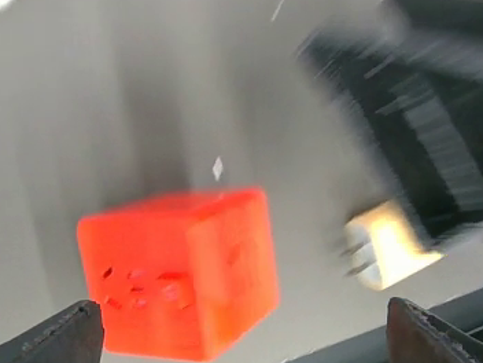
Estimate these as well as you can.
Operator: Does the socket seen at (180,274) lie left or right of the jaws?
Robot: left
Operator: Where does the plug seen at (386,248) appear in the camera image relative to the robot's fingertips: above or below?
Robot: above
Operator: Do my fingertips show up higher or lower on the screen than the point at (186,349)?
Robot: higher
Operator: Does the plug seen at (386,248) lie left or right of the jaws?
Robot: right
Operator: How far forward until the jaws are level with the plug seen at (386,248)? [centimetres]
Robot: 11.7 cm
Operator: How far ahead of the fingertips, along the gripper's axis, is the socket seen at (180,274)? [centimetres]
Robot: 4.4 cm
